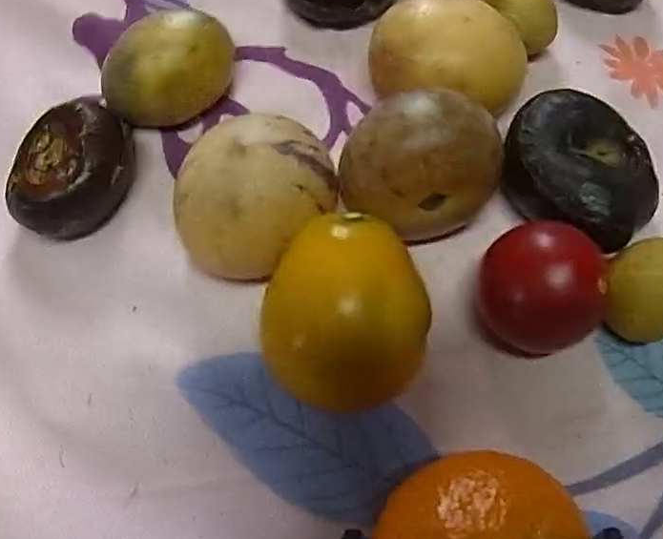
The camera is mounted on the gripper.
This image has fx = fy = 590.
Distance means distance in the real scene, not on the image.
Length of the straight line joining the spot at pixel (180, 323) and the spot at pixel (274, 282)? Answer: ~1.6 inches
Length of the straight line joining the spot at pixel (555, 36) and the spot at pixel (486, 140)? Answer: ~3.4 inches
Length of the straight line joining the spot at pixel (215, 441) and the spot at pixel (146, 298)? Answer: ~1.7 inches
Can you tell how far the spot at pixel (555, 36) is from the camera? Answer: The camera is 7.4 inches from the spot at pixel (555, 36).
how far away is the spot at pixel (274, 282) from the camera in this shot Answer: Somewhere near 5.0 inches.
What distance separates the spot at pixel (180, 323) from the camera? Answer: Estimated at 6.1 inches.
Between the spot at pixel (240, 55) and the spot at pixel (215, 441), what's closest to the camera? Answer: The spot at pixel (215, 441) is the nearer one.
Checking: how far is the spot at pixel (486, 140) from my camera right now? Answer: Looks like 5.2 inches.
